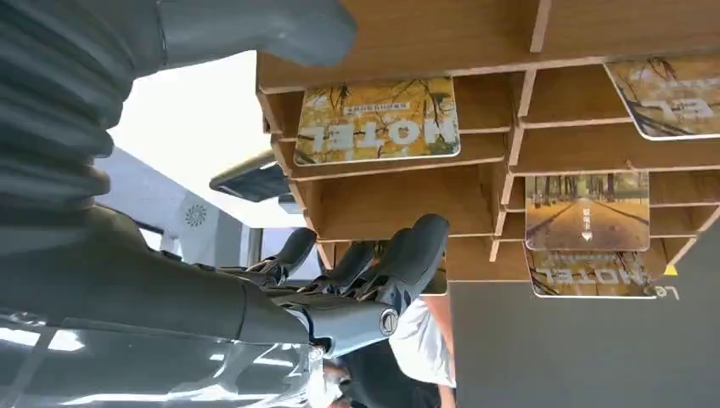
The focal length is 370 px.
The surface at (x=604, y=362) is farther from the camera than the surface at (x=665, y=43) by 0.186 metres.
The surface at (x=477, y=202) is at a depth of 0.211 metres.
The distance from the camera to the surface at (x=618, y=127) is 0.162 metres.
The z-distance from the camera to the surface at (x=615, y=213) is 0.174 metres.
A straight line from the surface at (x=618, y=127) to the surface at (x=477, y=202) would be 0.076 metres long.
